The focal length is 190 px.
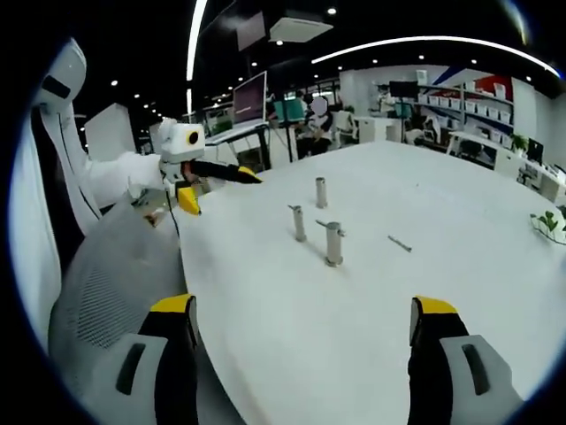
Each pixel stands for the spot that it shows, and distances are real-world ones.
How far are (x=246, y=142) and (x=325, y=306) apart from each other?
6.329 feet

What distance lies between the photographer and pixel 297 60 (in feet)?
4.945

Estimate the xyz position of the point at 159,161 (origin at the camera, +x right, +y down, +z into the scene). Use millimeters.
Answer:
(-243, -100, 268)

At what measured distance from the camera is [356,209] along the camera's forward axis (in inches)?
14.99

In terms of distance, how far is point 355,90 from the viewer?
14.362ft

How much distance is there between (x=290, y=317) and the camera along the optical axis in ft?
0.652

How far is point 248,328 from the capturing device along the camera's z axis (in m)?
0.189

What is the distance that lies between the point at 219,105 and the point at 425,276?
18.742 feet

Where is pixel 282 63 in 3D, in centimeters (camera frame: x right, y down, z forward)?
(-12.0, -168.5, 155.8)

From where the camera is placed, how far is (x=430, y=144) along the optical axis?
3202mm

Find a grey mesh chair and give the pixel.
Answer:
(116,266)

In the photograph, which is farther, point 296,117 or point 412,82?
point 412,82

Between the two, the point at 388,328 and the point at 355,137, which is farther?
the point at 355,137

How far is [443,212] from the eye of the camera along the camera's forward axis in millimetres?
319

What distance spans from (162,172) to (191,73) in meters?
4.953

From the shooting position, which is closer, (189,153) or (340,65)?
(189,153)

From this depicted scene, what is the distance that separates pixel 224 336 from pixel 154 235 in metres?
0.250

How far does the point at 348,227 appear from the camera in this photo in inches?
13.10
